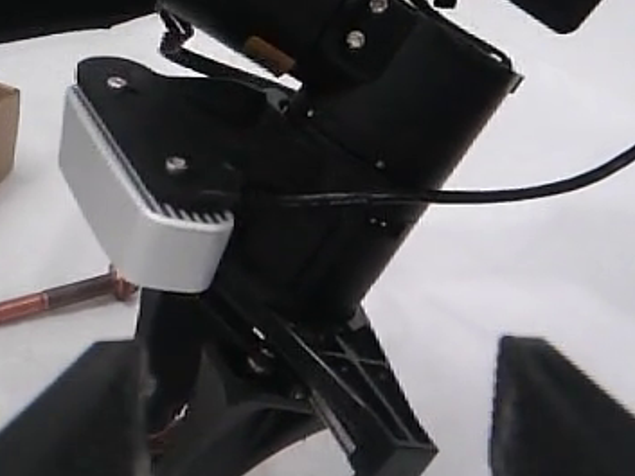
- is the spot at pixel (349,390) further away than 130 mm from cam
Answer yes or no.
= Yes
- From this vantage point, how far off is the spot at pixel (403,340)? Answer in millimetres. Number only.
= 454
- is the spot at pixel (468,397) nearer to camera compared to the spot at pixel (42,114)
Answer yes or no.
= Yes
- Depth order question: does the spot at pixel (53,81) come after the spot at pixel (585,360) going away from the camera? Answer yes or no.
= Yes
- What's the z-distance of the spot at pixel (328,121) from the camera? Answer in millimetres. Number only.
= 257
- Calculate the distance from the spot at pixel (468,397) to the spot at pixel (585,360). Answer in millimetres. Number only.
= 84
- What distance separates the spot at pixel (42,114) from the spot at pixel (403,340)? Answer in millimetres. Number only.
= 267
